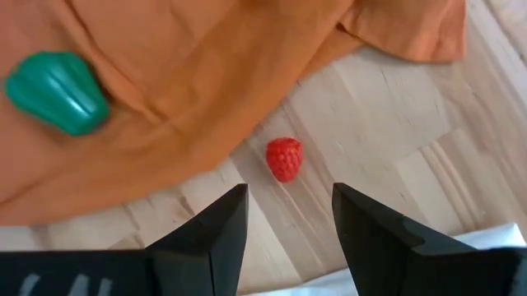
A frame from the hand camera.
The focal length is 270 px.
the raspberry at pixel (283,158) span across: 2.2cm.
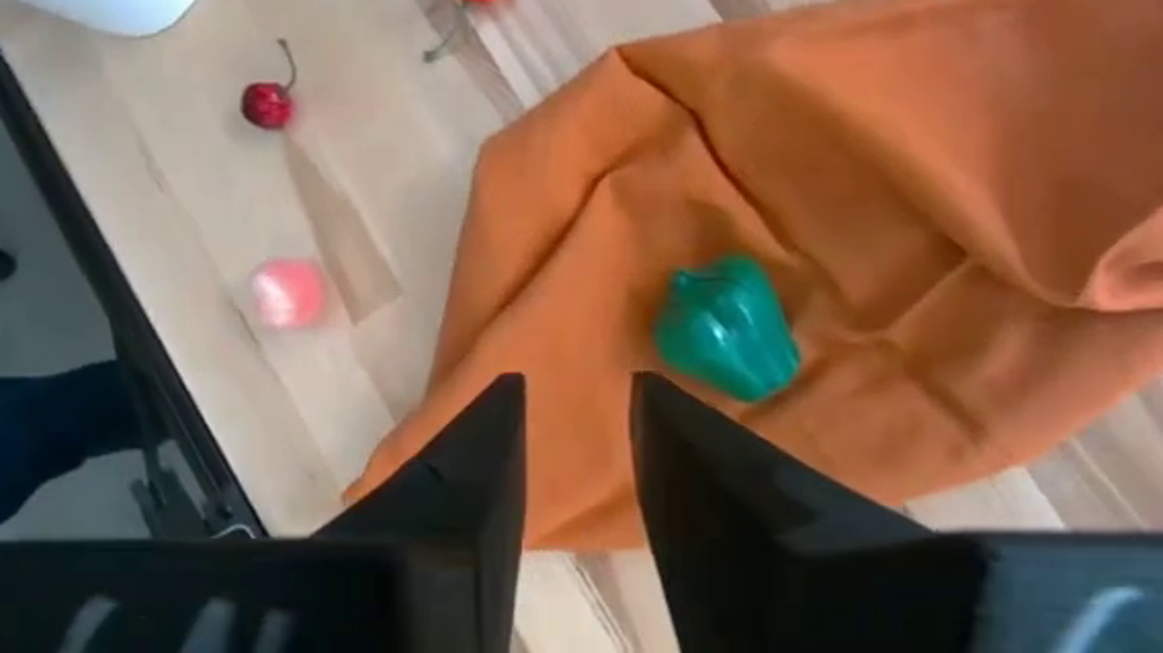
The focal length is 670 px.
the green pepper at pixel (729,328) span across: 4.7cm.
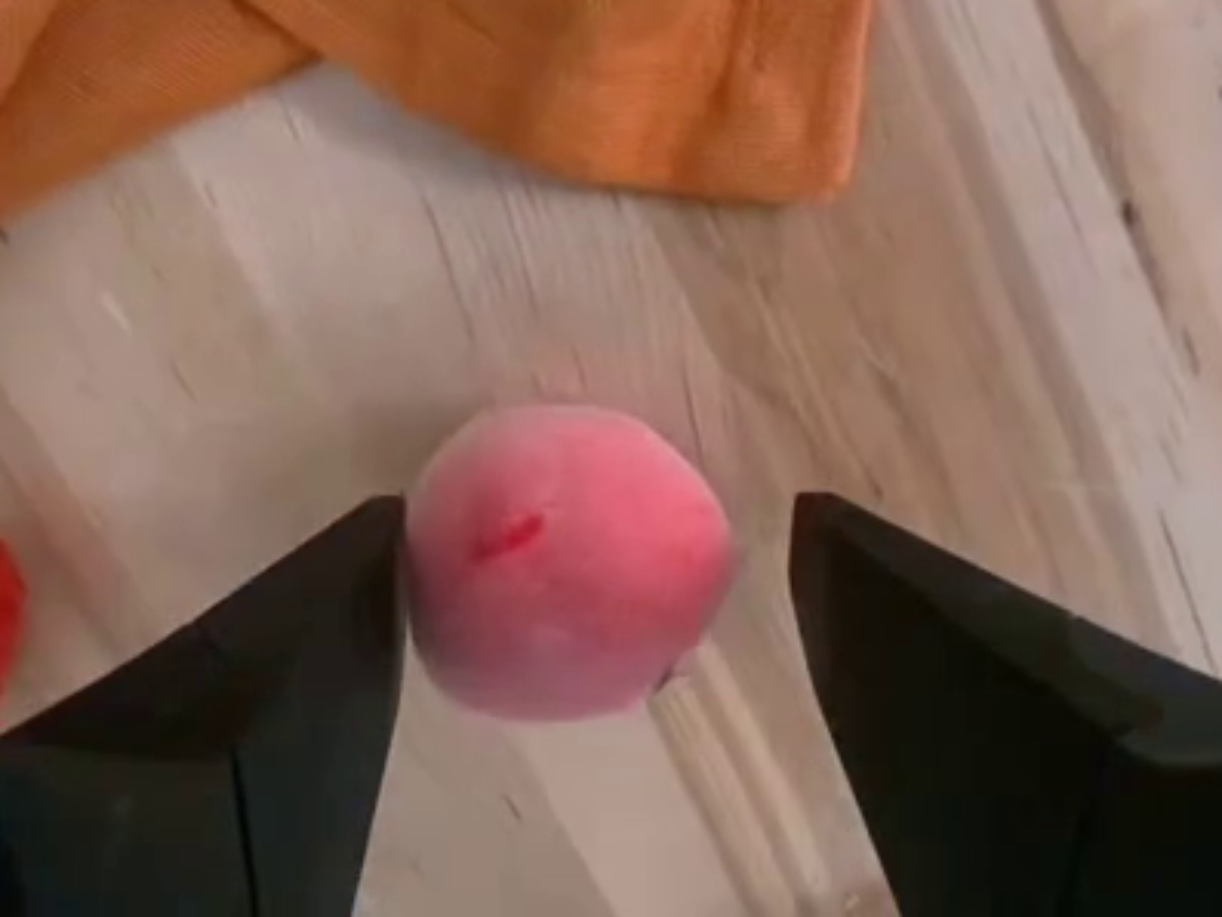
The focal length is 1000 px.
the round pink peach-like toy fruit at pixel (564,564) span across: 3.2cm.
